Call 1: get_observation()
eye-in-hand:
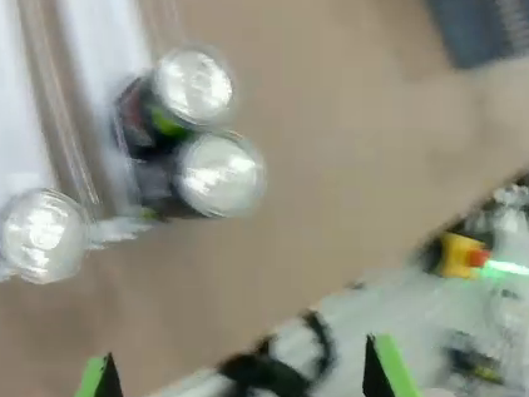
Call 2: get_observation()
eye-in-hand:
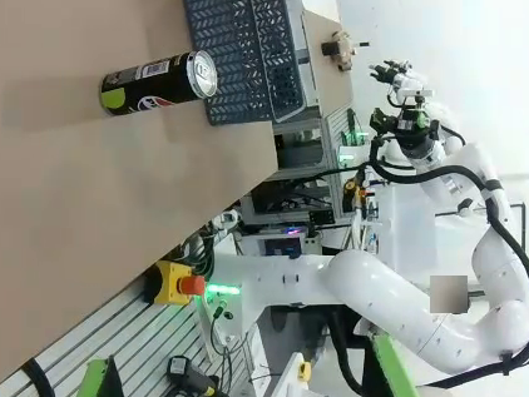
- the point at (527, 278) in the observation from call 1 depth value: 33 inches
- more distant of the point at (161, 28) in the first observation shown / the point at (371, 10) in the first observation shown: the point at (371, 10) in the first observation shown
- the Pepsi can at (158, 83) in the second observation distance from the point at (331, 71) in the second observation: 91 inches
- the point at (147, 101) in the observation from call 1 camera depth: 11 inches
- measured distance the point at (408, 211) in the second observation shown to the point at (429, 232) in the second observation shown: 8 inches
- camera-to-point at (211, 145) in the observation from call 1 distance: 11 inches
